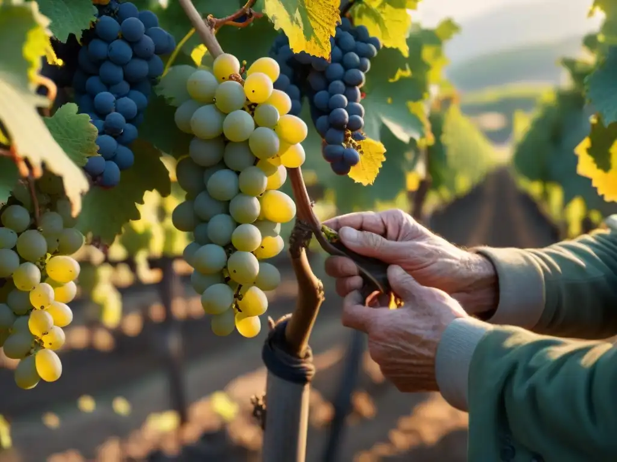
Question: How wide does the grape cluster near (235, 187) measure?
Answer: around 10.4 cm

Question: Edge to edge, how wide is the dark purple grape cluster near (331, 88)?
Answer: around 9.1 cm

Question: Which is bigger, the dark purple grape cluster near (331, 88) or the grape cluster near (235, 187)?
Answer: the grape cluster

